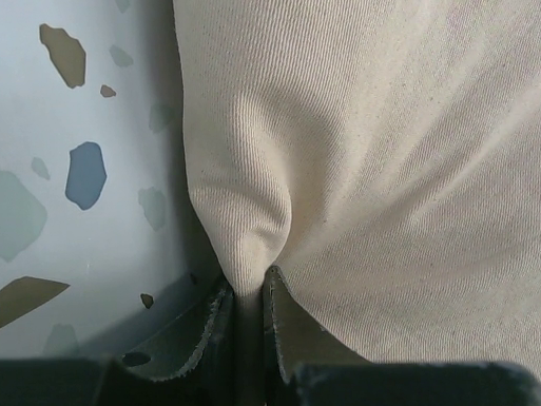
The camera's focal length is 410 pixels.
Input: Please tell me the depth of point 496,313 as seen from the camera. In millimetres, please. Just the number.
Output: 160
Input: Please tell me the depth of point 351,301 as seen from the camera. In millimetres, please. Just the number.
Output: 151
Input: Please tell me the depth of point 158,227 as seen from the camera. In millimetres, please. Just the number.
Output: 120
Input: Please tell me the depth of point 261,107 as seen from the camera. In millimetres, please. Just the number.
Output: 109
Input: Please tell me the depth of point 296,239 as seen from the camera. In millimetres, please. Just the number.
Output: 133
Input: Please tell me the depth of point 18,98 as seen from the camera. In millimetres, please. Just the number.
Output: 79
